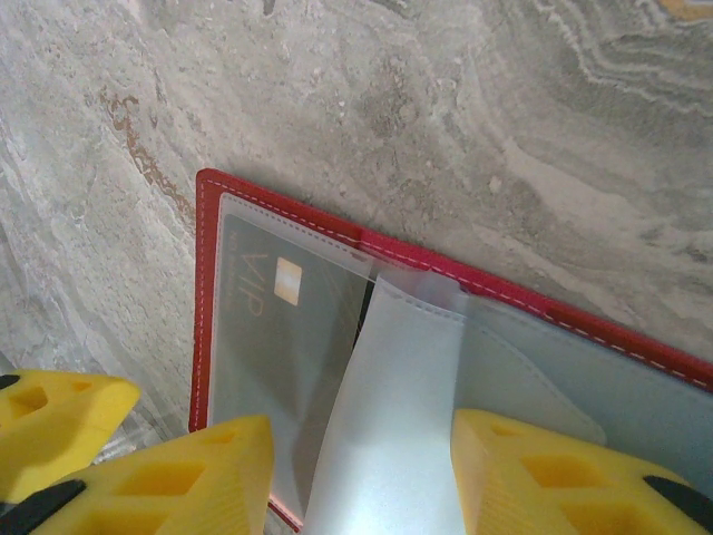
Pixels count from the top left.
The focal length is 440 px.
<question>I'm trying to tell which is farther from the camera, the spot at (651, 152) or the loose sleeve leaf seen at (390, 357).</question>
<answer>The loose sleeve leaf seen at (390, 357).</answer>
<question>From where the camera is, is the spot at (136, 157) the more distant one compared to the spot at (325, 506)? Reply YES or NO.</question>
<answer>YES.</answer>
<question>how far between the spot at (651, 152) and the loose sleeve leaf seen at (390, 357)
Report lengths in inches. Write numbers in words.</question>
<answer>Two inches.</answer>
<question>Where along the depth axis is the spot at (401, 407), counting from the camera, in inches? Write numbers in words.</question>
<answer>Four inches.</answer>
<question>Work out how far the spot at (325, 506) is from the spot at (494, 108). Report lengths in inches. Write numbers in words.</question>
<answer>Four inches.</answer>
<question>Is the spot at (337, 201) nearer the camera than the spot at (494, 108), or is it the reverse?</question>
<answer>The spot at (494, 108).</answer>
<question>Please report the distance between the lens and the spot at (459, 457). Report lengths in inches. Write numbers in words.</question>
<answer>Three inches.</answer>
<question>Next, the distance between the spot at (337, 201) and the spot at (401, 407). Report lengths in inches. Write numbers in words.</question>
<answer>Two inches.</answer>
